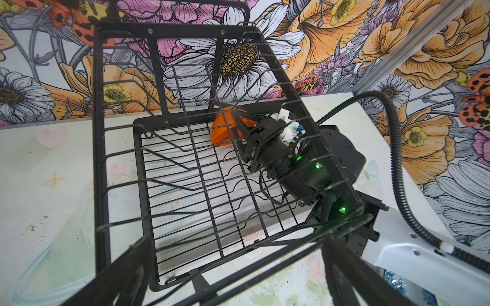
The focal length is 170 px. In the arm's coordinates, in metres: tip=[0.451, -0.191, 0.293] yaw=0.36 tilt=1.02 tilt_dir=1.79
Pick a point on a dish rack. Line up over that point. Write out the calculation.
Dish rack: at (206, 227)
Going straight down, the gripper lands at: (204, 254)
Error right in the picture ≈ 0.000 m
Error up in the picture ≈ 0.044 m
Picture right, in the arm's axes = (cos(yaw), sin(yaw)) = (cos(0.36), sin(0.36)) = (0.936, 0.352)
Picture up, in the arm's axes = (-sin(yaw), cos(yaw)) = (-0.352, 0.936)
Move = error right × picture right + error up × picture up = 0.000 × (0.936, 0.352) + 0.044 × (-0.352, 0.936) = (-0.015, 0.041) m
Goal = tip + move = (0.451, -0.191) + (-0.015, 0.041) = (0.436, -0.150) m
Distance to move = √((-0.015)² + 0.041²) = 0.044 m
Lined up already (within 0.02 m)? 0.044 ≥ 0.02, so no
